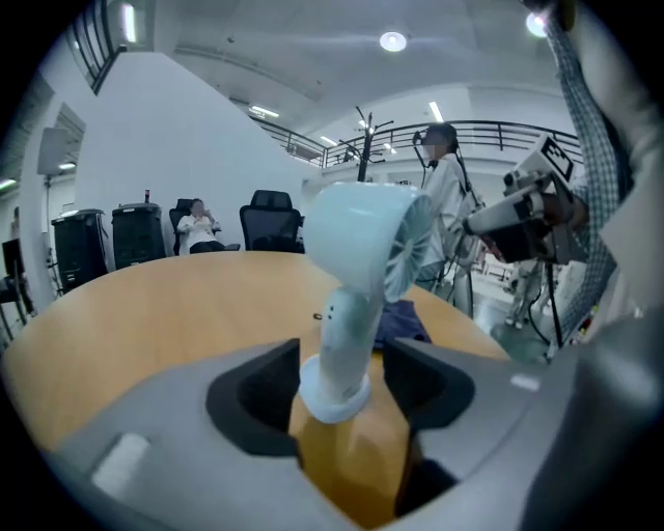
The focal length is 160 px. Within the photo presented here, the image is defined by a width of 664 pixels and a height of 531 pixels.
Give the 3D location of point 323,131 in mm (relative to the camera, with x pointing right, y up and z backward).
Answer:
(-507, 4807, -4632)

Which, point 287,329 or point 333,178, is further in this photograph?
point 333,178

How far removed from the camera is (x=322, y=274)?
47.4 centimetres

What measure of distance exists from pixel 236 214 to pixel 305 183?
2997 mm

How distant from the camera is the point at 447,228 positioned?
2.149 feet

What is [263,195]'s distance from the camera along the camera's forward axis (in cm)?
114.3

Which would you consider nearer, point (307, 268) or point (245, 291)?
point (245, 291)

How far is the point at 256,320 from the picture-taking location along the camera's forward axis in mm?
222

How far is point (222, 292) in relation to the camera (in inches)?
11.13

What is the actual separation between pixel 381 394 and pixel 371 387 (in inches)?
0.50

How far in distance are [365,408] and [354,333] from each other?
10.0cm

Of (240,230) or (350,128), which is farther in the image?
(350,128)

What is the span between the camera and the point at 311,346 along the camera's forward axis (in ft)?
0.62

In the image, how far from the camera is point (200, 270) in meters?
0.38

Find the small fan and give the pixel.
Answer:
[357, 259]

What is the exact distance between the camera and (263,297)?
0.970 feet

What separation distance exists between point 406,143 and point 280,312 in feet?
15.44

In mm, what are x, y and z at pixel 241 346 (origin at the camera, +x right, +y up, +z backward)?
(-121, -105, -165)
